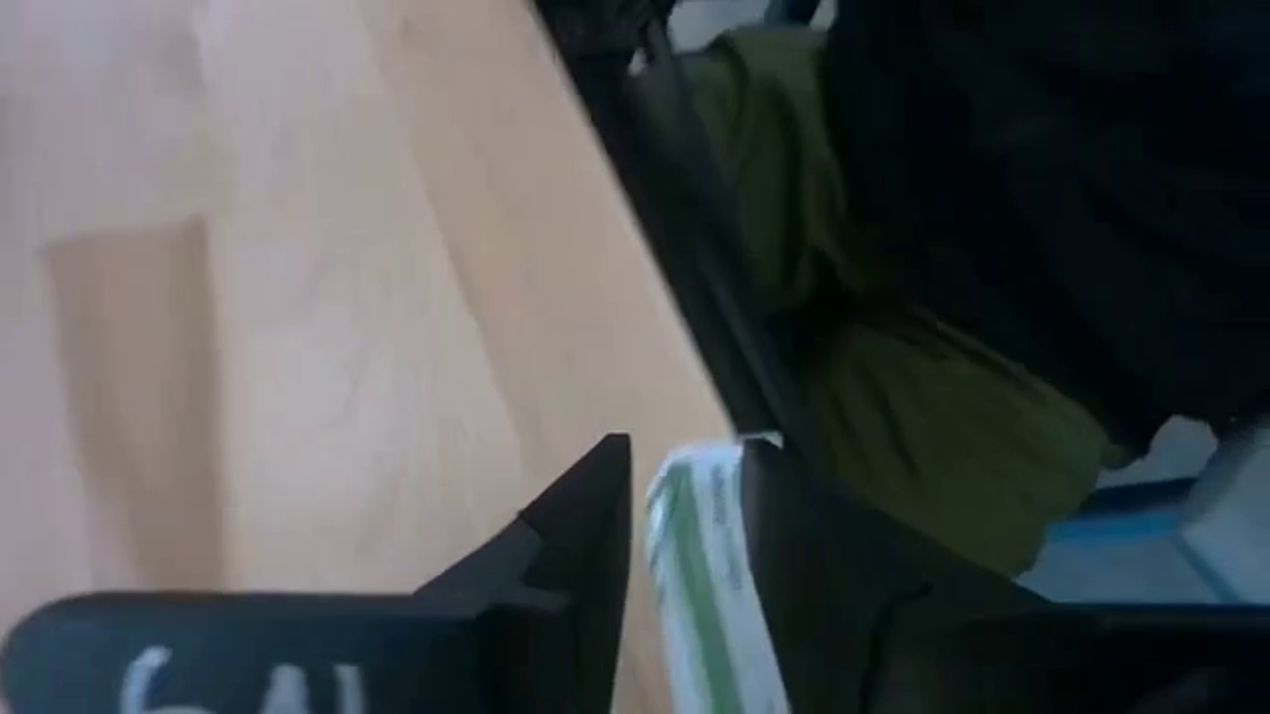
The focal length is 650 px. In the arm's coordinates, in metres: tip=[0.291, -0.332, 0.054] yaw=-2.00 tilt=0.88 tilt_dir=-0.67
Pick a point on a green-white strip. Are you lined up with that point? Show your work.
Green-white strip: at (699, 578)
Where the gripper would land, going straight down: (615, 549)
Offset right in the image ≈ 0.021 m
Offset up in the image ≈ -0.006 m
Image right, in the arm's axes = (cos(yaw), sin(yaw)) = (cos(-2.00), sin(-2.00)) = (-0.416, -0.909)
Image up, in the arm's axes = (-sin(yaw), cos(yaw)) = (0.909, -0.416)
Move = offset right × image right + offset up × image up = 0.021 × (-0.416, -0.909) + (-0.006) × (0.909, -0.416) = (-0.014, -0.017) m
Goal = tip + move = (0.291, -0.332) + (-0.014, -0.017) = (0.277, -0.349) m
Distance to move = √((-0.014)² + (-0.017)²) = 0.022 m
Lined up (within 0.02 m)? 0.022 ≥ 0.02, so no
